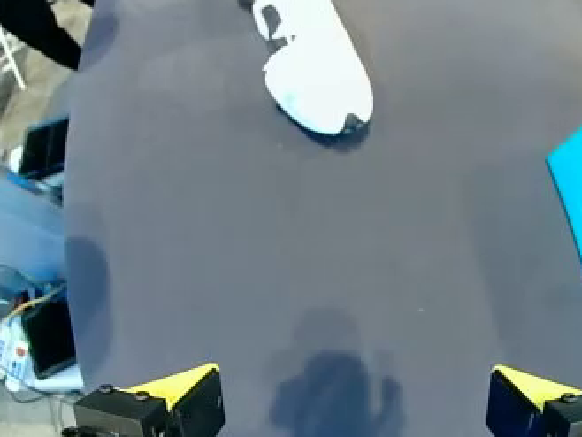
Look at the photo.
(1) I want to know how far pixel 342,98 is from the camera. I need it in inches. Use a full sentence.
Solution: The estimated depth of pixel 342,98 from the camera is 15.6 in.
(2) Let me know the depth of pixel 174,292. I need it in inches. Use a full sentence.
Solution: Along the camera's viewing axis, pixel 174,292 is 15.8 in out.
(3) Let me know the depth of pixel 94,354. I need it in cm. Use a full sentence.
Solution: The estimated depth of pixel 94,354 from the camera is 39.2 cm.
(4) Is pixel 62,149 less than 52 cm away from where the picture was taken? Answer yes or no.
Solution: No.
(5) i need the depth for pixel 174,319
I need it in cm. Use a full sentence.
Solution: The distance between the lens and pixel 174,319 is 39.4 cm.
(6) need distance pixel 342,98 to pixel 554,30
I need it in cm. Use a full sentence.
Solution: Pixel 342,98 and pixel 554,30 sit about 43.7 cm from each other.
